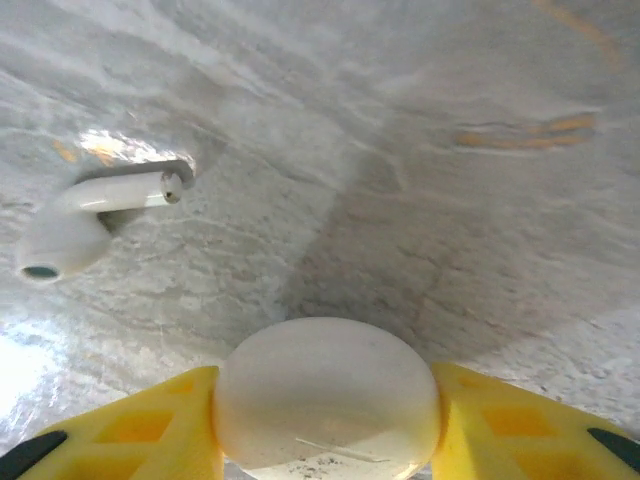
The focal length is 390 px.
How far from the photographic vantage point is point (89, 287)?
0.299ft

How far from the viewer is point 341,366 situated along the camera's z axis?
7.4 cm

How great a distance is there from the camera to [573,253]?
8.1 centimetres

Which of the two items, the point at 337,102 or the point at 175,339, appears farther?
the point at 175,339

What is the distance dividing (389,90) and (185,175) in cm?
4.1

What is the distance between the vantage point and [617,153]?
0.227ft

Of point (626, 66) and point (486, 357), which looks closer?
point (626, 66)

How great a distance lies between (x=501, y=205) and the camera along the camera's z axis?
0.247 feet

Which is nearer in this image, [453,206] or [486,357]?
[453,206]

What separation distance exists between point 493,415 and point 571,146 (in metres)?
0.050

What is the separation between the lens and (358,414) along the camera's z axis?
0.072m

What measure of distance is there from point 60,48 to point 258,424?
74 mm

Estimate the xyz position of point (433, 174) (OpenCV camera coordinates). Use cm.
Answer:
(2.1, -1.2, 7.3)

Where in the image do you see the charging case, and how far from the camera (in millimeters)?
[326,395], 72 millimeters

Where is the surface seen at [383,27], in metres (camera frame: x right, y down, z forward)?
(0.010, -0.033, 0.060)

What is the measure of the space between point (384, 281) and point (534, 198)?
0.112 ft

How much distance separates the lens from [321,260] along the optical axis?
3.32 inches

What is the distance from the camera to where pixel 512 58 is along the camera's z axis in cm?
6.2
